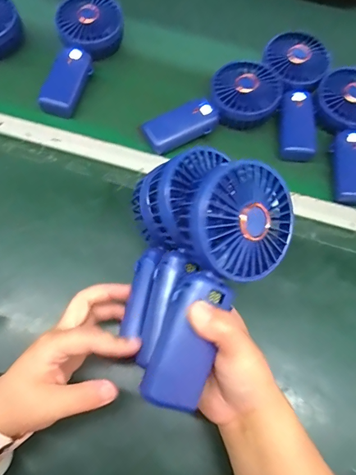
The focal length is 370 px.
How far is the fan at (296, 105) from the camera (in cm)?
49.3
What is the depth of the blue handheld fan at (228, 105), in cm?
47.1
